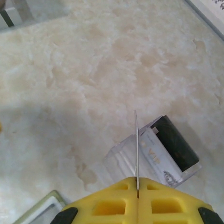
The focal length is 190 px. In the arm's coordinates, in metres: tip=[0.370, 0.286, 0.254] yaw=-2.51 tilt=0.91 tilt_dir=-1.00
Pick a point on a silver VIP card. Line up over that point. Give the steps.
Silver VIP card: pixel (157, 160)
Spot straight below the gripper: (123, 203)
Error right in the picture ≈ 0.049 m
Error up in the picture ≈ 0.059 m
Picture right, in the arm's axes = (cos(yaw), sin(yaw)) = (cos(-2.51), sin(-2.51)) = (-0.807, -0.590)
Picture up, in the arm's axes = (-sin(yaw), cos(yaw)) = (0.590, -0.807)
Move = error right * picture right + error up * picture up = 0.049 * (-0.807, -0.590) + 0.059 * (0.590, -0.807) = (-0.005, -0.077) m
Target = tip + move = (0.370, 0.286) + (-0.005, -0.077) = (0.365, 0.209) m
Length of the move = sqrt((-0.005)^2 + (-0.077)^2) = 0.077 m
Lined up already (within 0.02 m)? 0.077 >= 0.02, so no
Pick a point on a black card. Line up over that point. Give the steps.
Black card: pixel (175, 143)
Spot straight below the gripper: (123, 203)
Error right in the picture ≈ 0.077 m
Error up in the picture ≈ 0.081 m
Picture right, in the arm's axes = (cos(yaw), sin(yaw)) = (cos(-2.51), sin(-2.51)) = (-0.807, -0.590)
Picture up, in the arm's axes = (-sin(yaw), cos(yaw)) = (0.590, -0.807)
Move = error right * picture right + error up * picture up = 0.077 * (-0.807, -0.590) + 0.081 * (0.590, -0.807) = (-0.014, -0.111) m
Target = tip + move = (0.370, 0.286) + (-0.014, -0.111) = (0.356, 0.175) m
Length of the move = sqrt((-0.014)^2 + (-0.111)^2) = 0.112 m
Lined up already (within 0.02 m)? 0.112 >= 0.02, so no
